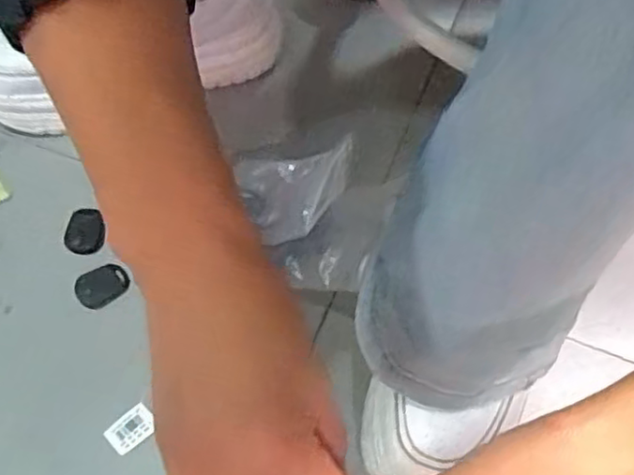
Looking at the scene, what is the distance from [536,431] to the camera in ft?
0.682

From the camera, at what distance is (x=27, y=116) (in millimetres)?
523

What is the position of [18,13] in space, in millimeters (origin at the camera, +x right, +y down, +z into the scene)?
(-100, -73, 226)

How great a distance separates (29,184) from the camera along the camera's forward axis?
522 millimetres

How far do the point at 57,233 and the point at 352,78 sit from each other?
0.276 meters

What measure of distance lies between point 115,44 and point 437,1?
474 millimetres

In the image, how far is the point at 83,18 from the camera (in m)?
0.225

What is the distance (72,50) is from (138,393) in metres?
0.279

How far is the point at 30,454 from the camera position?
16.31 inches

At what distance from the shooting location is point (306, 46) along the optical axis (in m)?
0.593

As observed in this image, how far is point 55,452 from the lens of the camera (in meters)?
0.417

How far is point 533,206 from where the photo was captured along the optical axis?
211 millimetres

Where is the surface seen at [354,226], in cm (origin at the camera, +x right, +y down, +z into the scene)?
(2.4, -0.5, 44.5)

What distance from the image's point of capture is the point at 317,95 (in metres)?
0.570

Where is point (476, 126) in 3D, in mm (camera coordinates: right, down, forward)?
(59, -39, 253)

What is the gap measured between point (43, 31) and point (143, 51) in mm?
34
